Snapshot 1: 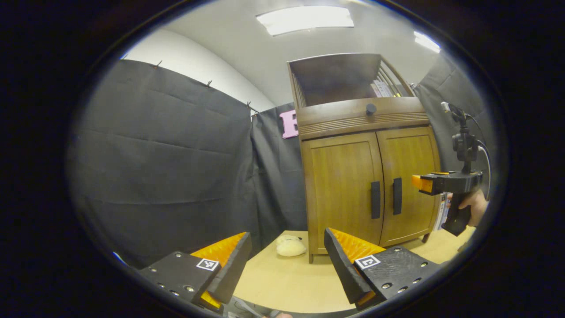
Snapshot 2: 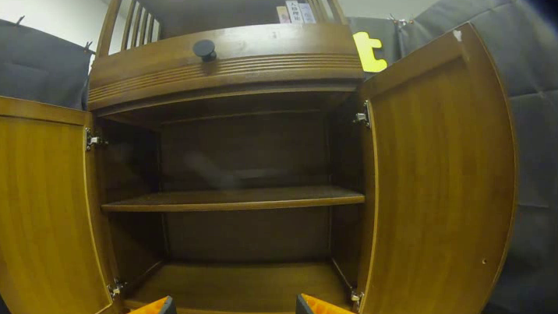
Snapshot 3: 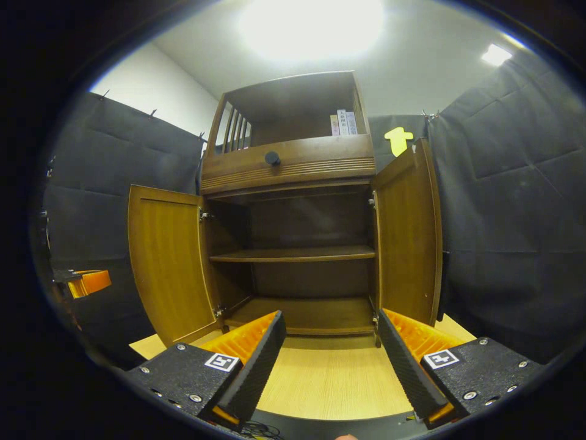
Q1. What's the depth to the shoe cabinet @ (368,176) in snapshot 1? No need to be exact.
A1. 39 cm

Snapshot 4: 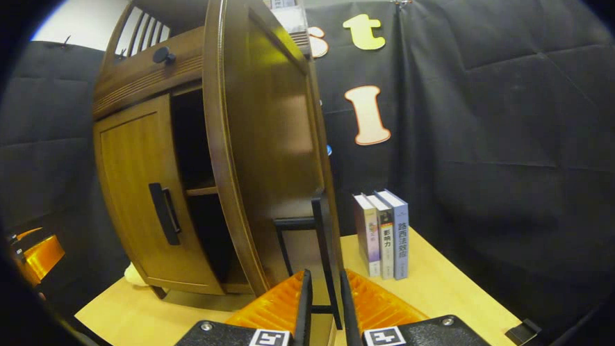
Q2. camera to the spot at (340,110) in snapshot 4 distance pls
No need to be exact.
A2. 102 cm

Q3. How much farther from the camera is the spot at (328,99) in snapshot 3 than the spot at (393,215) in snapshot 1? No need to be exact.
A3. 40 cm

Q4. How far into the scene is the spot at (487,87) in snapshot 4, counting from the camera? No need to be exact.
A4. 46 cm

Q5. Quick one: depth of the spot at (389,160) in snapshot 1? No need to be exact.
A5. 35 cm

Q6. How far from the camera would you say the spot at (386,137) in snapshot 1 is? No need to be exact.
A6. 36 cm

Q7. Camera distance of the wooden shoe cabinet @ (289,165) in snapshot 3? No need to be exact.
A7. 54 cm

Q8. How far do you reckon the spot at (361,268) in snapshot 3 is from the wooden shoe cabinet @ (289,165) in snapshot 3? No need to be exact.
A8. 61 cm

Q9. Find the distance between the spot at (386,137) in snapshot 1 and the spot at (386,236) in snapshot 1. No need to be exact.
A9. 39 cm

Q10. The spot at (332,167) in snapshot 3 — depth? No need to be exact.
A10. 51 cm

